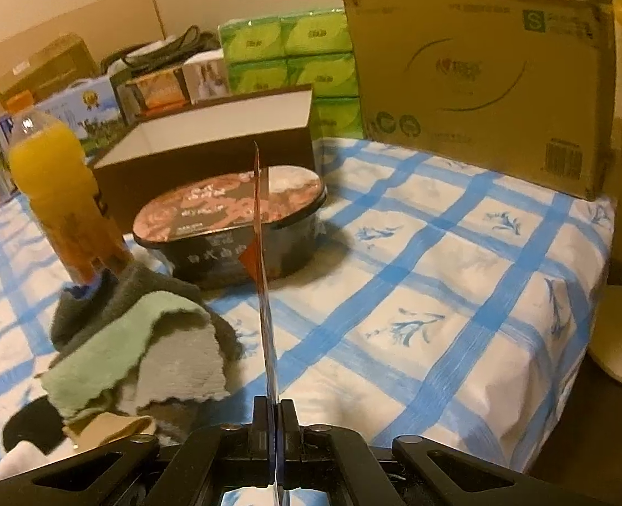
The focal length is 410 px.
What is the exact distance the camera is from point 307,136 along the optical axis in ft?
1.646

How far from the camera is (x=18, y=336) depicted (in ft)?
1.433

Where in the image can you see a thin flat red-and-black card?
(262, 269)

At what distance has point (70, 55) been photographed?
137.6cm

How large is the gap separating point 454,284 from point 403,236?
0.099 m

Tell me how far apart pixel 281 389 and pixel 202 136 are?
1.852ft

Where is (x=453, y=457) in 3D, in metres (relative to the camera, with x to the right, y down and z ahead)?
(0.031, 0.042, 0.076)

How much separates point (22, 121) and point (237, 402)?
0.375 meters

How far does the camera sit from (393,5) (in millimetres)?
538

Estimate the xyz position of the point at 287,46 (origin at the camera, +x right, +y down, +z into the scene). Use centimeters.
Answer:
(-3.5, -38.2, 70.2)

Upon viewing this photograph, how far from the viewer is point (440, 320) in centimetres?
36.6

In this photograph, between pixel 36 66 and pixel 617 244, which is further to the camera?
pixel 36 66

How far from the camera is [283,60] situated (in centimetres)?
72.0

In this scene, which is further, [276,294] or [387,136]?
[387,136]

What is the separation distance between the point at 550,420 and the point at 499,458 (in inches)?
4.53

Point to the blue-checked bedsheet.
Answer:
(440, 314)

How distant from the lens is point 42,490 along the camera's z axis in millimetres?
52

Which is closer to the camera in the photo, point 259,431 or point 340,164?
point 259,431

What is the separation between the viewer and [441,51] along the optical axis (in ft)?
1.747
